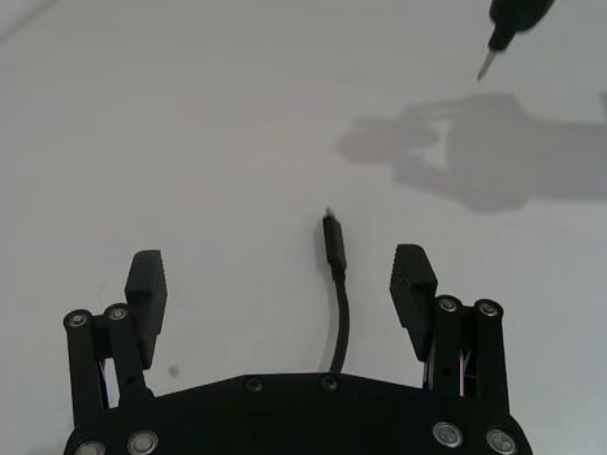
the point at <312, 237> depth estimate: 29.4cm.
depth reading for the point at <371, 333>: 25.5cm.
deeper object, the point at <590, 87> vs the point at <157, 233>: The point at <590, 87>.
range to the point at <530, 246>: 28.1cm.
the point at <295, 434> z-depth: 10.7cm.
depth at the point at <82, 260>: 29.3cm.
